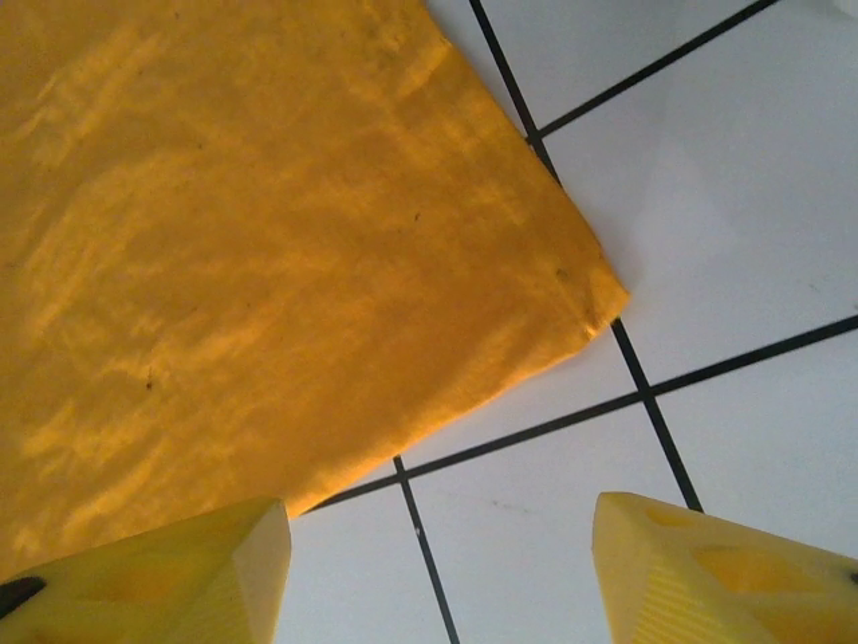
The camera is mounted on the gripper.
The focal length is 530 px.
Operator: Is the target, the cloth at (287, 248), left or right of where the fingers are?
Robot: Easy: left.
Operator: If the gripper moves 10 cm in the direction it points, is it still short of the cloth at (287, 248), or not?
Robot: yes
